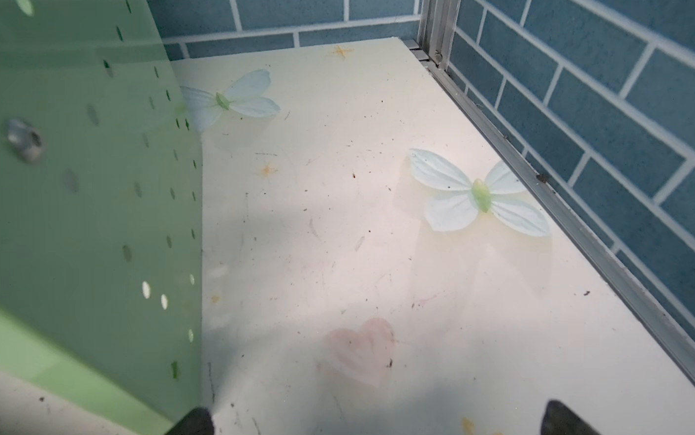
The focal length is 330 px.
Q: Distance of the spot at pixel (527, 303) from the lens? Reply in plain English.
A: 187 mm, roughly.
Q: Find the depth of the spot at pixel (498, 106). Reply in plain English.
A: I'd estimate 371 mm.
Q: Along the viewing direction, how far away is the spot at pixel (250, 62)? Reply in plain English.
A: Its depth is about 373 mm.
